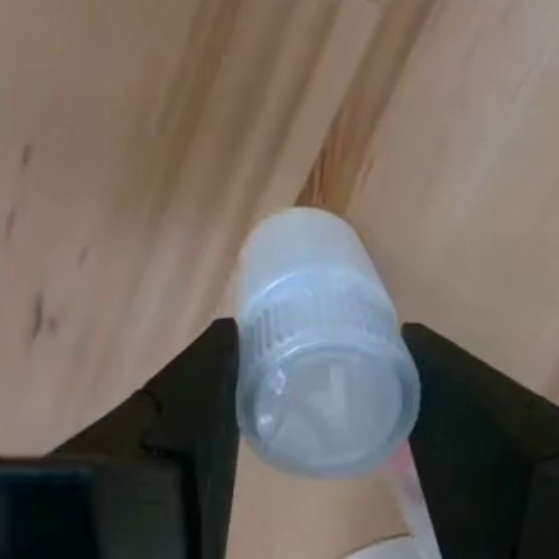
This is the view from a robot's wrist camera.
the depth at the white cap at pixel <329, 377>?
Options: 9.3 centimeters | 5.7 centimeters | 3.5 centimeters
9.3 centimeters

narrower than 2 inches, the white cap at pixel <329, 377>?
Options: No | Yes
Yes

